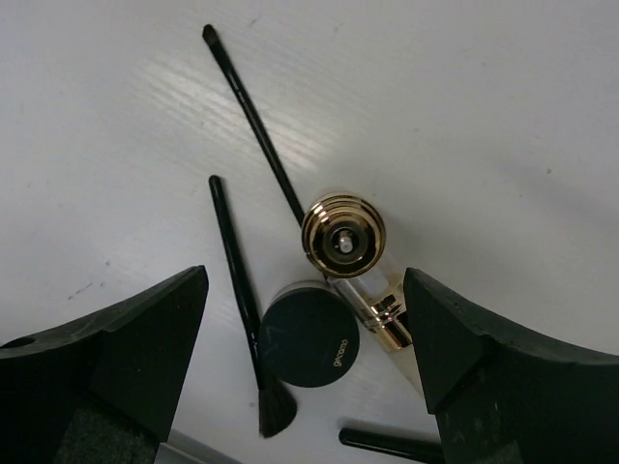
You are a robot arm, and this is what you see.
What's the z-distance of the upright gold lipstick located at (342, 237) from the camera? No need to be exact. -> 0.15m.
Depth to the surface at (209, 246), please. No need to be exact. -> That's 0.25m.
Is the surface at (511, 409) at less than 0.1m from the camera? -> yes
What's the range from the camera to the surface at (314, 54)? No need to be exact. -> The surface at (314, 54) sits about 0.23m away.
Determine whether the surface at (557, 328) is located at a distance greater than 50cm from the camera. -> no
